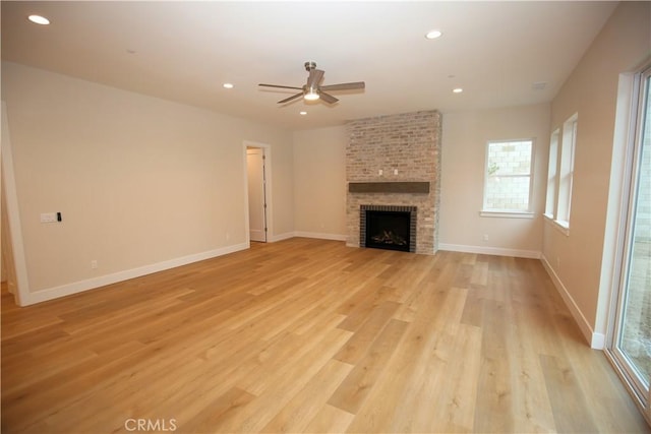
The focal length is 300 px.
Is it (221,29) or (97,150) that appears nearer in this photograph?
(221,29)

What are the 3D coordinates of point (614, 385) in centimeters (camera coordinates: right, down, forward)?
(209, 122, 214)

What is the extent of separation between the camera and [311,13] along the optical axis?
2451mm

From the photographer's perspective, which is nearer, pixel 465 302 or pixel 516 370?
pixel 516 370

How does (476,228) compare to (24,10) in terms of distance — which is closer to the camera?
(24,10)

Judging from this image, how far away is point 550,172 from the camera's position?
5.13 m

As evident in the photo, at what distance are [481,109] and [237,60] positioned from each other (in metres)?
4.70

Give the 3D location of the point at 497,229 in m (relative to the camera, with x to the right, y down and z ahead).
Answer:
(3.42, 0.24, 5.89)

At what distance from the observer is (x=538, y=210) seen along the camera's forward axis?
218 inches

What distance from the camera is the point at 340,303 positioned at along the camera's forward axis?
3.64m

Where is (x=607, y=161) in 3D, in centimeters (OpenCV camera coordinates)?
(238, -47, 251)

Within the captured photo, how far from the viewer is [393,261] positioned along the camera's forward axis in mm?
5500

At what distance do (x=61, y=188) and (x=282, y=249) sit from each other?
3.86 meters

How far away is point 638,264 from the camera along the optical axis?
230 cm

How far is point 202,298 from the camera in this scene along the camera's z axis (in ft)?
12.5

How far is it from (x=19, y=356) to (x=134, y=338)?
85 cm

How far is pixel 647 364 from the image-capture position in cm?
209

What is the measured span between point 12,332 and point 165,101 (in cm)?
368

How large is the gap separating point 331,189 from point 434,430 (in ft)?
20.3

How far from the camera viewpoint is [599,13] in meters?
2.47

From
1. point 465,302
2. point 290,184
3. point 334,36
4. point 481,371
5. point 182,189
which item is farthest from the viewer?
point 290,184

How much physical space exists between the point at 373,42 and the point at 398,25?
35 cm

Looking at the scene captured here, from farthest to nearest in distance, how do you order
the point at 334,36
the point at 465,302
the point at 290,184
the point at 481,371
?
the point at 290,184 > the point at 465,302 > the point at 334,36 > the point at 481,371
